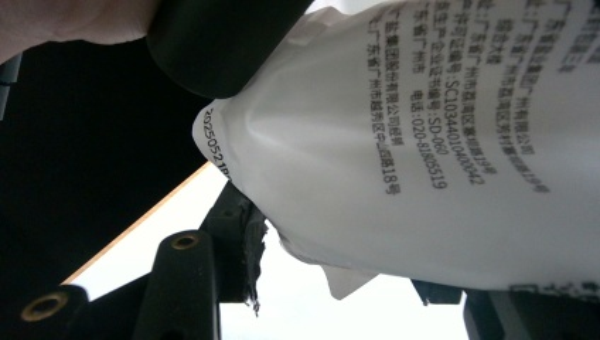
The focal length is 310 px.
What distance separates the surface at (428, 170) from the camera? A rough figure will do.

6 centimetres

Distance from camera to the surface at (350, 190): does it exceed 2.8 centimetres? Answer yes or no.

yes

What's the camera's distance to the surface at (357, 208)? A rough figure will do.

7 centimetres

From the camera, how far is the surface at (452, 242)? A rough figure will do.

6 centimetres

